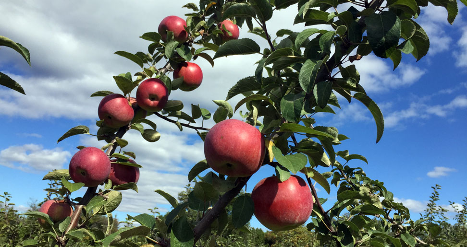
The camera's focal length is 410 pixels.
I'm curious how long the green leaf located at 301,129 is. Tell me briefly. That's around 66 mm.
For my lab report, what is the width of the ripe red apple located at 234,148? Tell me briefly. Looks like 76 mm.
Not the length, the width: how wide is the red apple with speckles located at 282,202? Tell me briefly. roughly 79 mm
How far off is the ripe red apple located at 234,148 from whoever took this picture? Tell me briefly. 502 mm, roughly.
